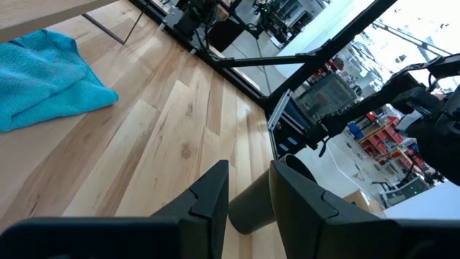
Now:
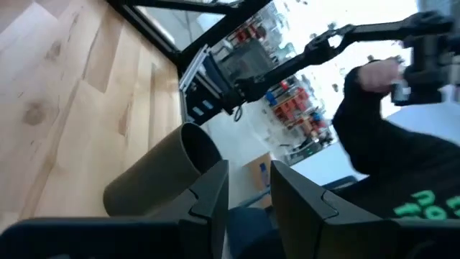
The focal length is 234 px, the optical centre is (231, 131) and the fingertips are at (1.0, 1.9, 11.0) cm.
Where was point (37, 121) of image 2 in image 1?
[187, 157]
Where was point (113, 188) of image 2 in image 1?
[230, 210]
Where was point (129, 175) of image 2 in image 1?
[241, 200]
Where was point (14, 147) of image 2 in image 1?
[179, 172]
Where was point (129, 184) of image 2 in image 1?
[241, 207]
